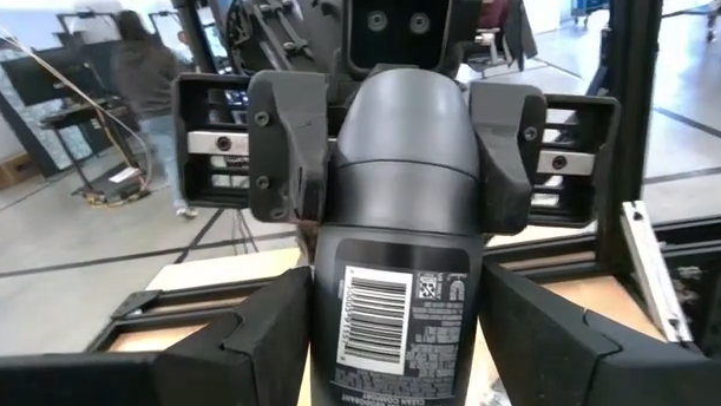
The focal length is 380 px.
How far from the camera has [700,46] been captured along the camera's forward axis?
3786 millimetres

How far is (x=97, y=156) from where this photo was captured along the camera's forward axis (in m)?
4.629

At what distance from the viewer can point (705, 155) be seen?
222.0 cm

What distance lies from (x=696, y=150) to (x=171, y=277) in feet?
9.447

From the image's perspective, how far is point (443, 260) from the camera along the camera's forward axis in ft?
0.290

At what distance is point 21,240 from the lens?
140.28 inches

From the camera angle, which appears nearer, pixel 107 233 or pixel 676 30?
pixel 107 233

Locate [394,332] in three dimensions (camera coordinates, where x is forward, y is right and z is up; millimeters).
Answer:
(86, 8, -29)

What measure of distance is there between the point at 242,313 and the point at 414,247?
40mm

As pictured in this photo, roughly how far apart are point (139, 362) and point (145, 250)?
3.237m

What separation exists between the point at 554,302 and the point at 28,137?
6.237m

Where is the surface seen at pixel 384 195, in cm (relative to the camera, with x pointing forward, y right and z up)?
(9.1, 0.6, 0.2)

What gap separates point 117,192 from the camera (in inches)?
158.18

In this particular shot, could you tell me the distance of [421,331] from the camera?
8.6 centimetres

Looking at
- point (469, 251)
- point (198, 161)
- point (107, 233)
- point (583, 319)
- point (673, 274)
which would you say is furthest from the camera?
point (107, 233)

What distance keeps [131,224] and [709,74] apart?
530.4 centimetres

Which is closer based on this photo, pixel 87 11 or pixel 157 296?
pixel 157 296

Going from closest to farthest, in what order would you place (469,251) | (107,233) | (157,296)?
(469,251) < (157,296) < (107,233)

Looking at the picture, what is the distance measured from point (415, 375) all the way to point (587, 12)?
536.4cm

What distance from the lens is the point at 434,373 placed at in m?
0.087

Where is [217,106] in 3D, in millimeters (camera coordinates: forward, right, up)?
(167, -62, 42)

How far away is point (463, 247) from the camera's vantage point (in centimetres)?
9.1

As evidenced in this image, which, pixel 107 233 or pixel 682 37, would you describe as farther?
pixel 682 37
